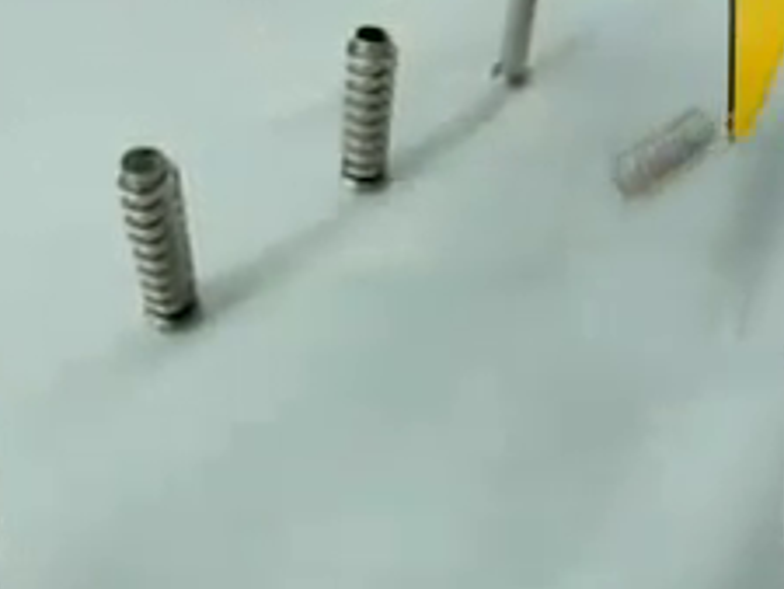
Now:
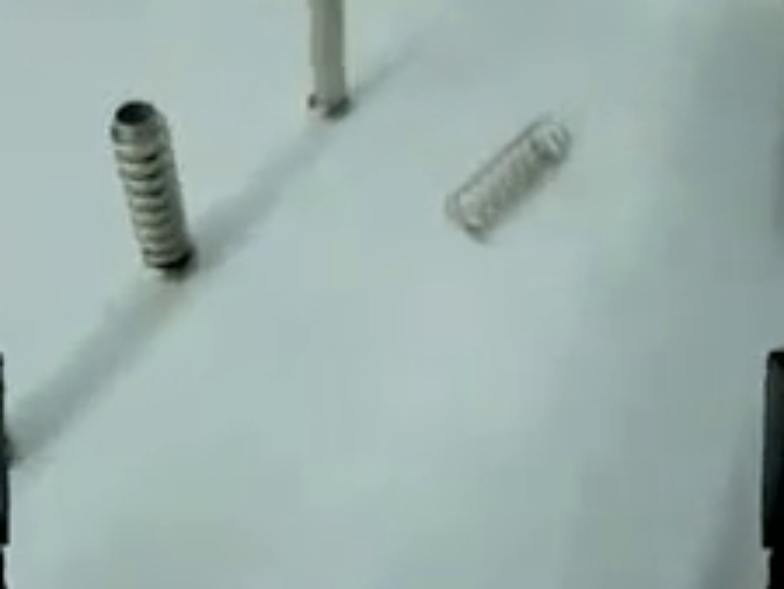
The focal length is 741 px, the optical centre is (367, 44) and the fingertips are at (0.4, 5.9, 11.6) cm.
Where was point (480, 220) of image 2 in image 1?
[637, 186]
